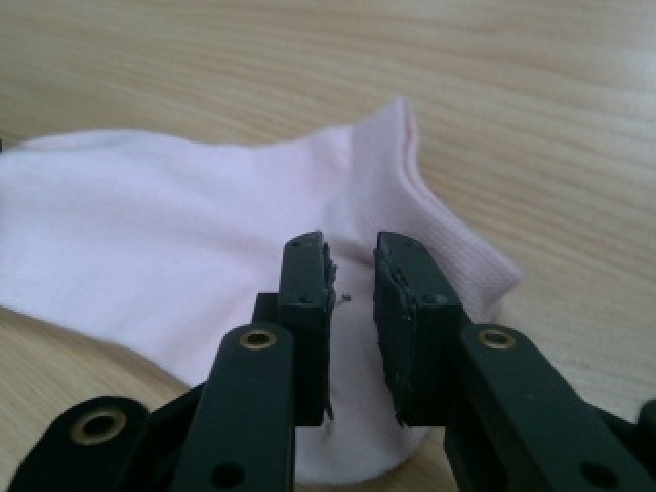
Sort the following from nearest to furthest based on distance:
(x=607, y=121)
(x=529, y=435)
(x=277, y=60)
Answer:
(x=529, y=435) < (x=607, y=121) < (x=277, y=60)

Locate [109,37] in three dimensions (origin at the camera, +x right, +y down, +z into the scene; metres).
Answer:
(-0.110, -0.105, 0.220)

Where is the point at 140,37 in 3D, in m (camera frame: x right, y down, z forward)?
(-0.092, -0.102, 0.214)

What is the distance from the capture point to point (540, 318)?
0.361 feet

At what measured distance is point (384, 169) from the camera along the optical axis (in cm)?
11.0

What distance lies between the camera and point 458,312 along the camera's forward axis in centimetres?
7.3

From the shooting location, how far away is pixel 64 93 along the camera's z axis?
20.2 centimetres

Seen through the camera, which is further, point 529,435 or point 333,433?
point 333,433

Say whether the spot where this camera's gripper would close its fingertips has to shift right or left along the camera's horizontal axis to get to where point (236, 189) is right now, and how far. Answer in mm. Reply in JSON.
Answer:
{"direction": "left", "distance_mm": 32}

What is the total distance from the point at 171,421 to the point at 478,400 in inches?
1.70

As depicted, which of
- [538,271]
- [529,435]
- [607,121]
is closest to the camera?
[529,435]

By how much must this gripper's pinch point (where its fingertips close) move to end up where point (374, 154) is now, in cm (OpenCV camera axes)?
(0.7, -3.3, 0.6)

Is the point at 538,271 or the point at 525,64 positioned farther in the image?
the point at 525,64

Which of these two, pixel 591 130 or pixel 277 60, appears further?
pixel 277 60

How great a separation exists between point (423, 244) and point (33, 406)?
0.116 metres

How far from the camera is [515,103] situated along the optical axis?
14.7 centimetres

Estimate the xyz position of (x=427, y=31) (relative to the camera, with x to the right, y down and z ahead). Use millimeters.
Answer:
(39, -84, 175)

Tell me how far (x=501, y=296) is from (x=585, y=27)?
0.119 metres

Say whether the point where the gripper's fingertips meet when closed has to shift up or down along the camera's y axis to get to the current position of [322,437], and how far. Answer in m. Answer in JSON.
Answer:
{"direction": "down", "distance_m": 0.029}

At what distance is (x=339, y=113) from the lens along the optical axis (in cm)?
16.0

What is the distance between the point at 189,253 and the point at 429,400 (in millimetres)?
74

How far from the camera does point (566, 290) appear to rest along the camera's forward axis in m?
0.113

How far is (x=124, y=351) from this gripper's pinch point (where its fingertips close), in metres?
0.062

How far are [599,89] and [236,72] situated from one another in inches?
5.23

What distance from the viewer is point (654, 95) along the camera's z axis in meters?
0.138

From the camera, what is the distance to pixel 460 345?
71 mm
